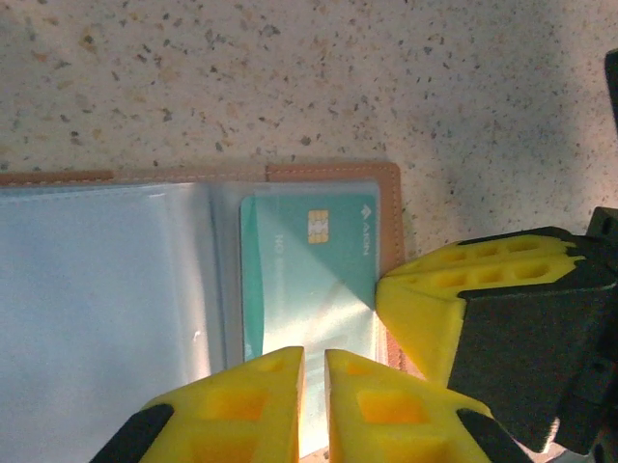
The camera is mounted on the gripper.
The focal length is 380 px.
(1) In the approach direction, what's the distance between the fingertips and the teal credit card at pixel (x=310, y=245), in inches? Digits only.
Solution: 1.7
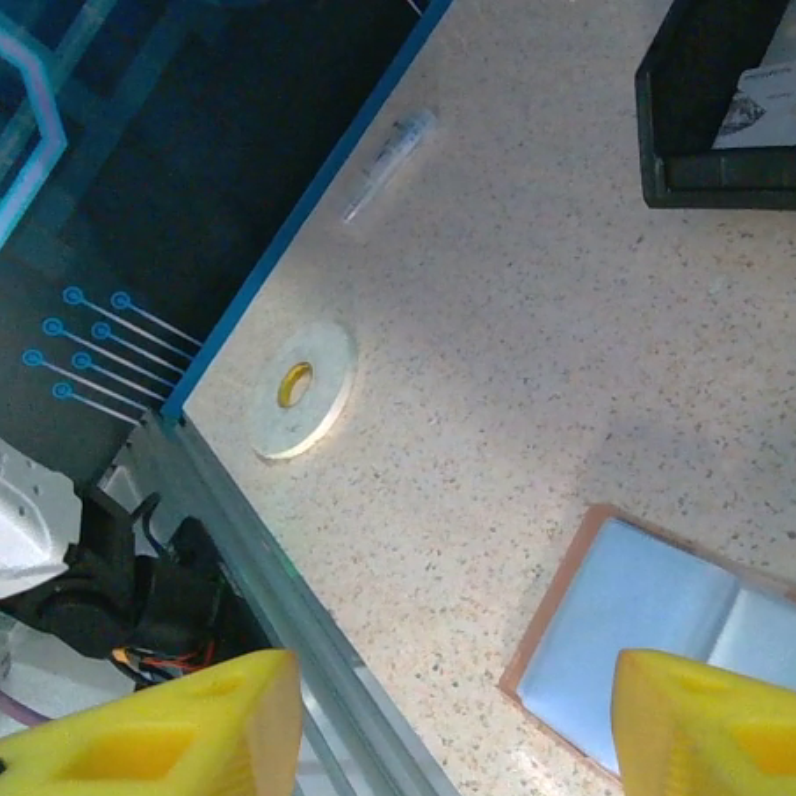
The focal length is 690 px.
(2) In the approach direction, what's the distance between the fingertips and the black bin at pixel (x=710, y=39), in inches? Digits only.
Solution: 13.6
